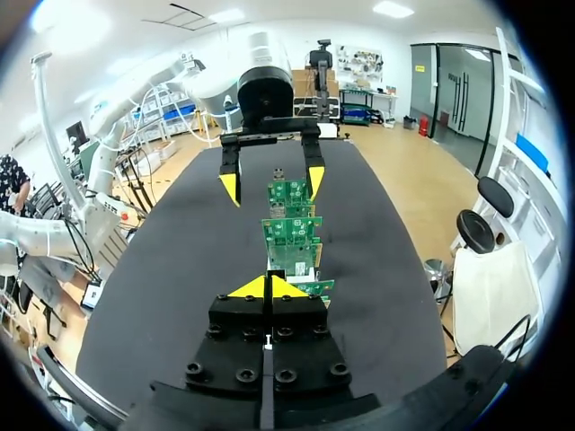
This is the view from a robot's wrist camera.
the desk at pixel column 172, row 269 vs pixel column 358, row 123 farther: pixel column 358, row 123
pixel column 251, row 133 distance from lens: 9.6 inches
3D distance between pixel column 278, row 146 and the desk at pixel column 172, row 269: 23.1 inches
pixel column 278, row 146 distance from lens: 28.6 inches
pixel column 398, row 304 range from camera: 9.1 inches
pixel column 305, row 71 z-depth: 102.6 inches
estimated depth of pixel column 166, row 158: 118.1 inches
pixel column 341, row 299 distance from lens: 10.3 inches
